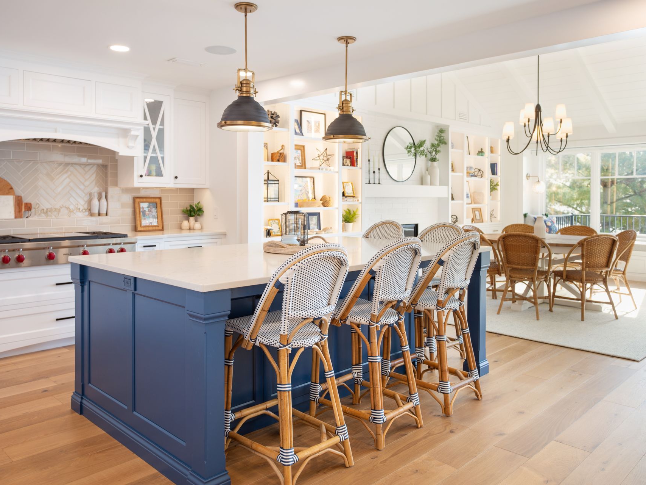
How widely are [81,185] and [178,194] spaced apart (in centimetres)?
106

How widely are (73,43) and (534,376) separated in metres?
4.25

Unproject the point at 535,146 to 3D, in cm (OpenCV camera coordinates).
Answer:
(388, -175, 969)

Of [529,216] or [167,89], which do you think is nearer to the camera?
[167,89]

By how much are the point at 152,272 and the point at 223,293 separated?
435 millimetres

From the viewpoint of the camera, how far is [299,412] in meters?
2.63

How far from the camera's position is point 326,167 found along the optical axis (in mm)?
6265

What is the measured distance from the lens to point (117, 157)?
5.34 meters

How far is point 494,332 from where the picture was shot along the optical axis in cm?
502

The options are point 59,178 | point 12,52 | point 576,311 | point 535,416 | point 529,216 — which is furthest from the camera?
point 529,216

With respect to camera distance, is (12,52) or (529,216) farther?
(529,216)

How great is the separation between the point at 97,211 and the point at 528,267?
4483 millimetres

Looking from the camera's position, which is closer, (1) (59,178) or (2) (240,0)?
(2) (240,0)

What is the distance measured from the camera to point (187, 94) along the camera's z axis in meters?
5.55

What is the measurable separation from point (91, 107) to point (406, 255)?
3469 millimetres

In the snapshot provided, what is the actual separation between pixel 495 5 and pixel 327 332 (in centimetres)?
226

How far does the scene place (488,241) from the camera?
19.8ft

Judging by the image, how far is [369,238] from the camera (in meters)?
4.61

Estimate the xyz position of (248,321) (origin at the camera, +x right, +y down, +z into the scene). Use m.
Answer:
(-0.36, 0.38, 2.50)

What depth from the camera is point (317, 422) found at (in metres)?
2.62

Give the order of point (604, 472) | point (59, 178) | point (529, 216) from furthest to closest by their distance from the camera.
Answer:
point (529, 216), point (59, 178), point (604, 472)

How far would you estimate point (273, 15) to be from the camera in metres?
3.43

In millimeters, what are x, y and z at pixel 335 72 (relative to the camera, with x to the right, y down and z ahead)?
(106, -1505, 4638)
